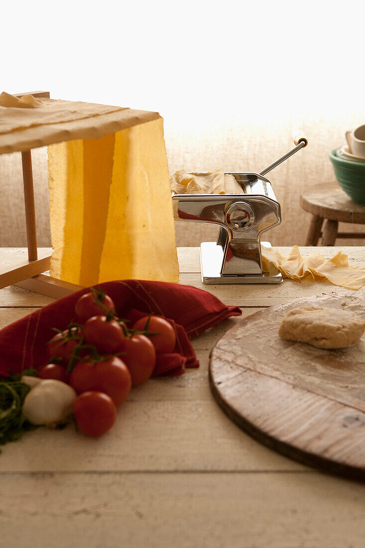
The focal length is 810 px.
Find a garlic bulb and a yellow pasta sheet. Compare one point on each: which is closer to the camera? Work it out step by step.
Garlic bulb: pixel (49, 403), depth: about 88.4 cm
Yellow pasta sheet: pixel (112, 207), depth: about 122.8 cm
Depths: 88.4 < 122.8
Closer: garlic bulb
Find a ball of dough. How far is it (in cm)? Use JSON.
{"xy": [321, 327], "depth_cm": 101.5}
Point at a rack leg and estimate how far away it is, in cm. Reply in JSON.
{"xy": [29, 205], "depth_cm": 124.5}
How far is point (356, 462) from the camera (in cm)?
84.1
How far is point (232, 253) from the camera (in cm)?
127.2
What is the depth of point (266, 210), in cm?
123.3
